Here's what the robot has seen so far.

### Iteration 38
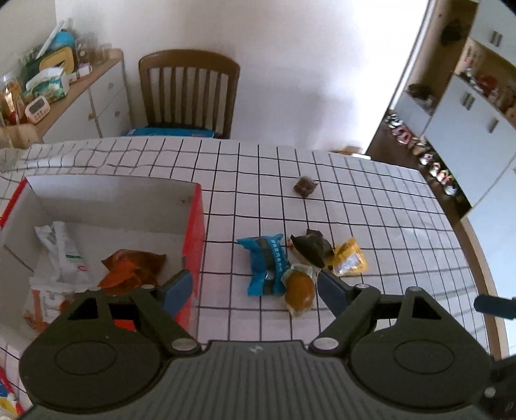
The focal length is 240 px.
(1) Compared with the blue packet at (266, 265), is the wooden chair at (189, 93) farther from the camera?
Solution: Yes.

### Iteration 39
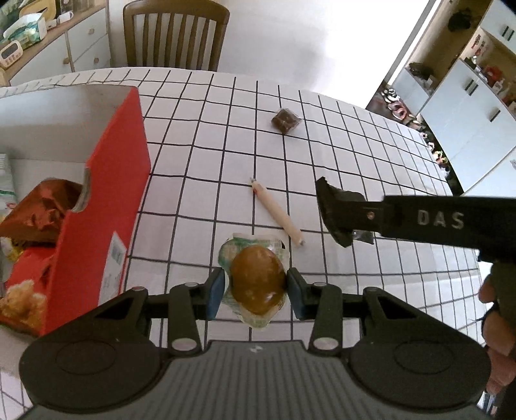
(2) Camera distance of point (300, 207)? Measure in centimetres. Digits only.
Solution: 25.5
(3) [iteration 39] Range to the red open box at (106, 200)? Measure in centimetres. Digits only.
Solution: 13.8
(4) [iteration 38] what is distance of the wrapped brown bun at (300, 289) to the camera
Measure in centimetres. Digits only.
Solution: 26.7

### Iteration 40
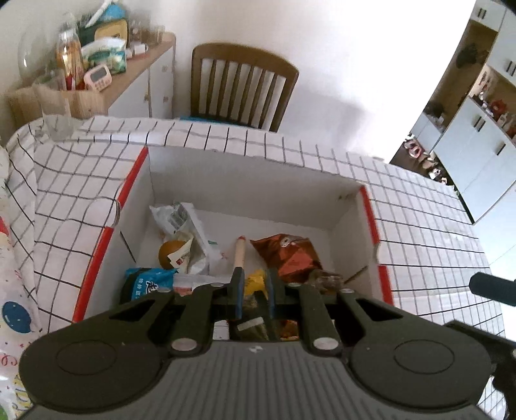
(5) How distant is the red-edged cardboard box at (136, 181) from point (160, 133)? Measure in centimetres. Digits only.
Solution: 21.0
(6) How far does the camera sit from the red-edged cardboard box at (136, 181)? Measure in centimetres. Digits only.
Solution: 22.5
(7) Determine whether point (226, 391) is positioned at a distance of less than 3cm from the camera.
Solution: No.
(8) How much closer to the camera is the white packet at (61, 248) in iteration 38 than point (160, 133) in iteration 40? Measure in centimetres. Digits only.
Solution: 16.2
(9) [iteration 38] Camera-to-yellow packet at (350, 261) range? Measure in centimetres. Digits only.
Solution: 29.3
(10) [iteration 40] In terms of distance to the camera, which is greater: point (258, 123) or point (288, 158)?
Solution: point (258, 123)
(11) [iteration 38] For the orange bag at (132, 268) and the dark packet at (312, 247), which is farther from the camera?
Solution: dark packet
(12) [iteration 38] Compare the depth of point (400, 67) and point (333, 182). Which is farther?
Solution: point (400, 67)
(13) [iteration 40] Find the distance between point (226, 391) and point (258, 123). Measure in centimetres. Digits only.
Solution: 105.6
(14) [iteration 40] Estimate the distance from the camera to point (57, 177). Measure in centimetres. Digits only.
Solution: 30.4
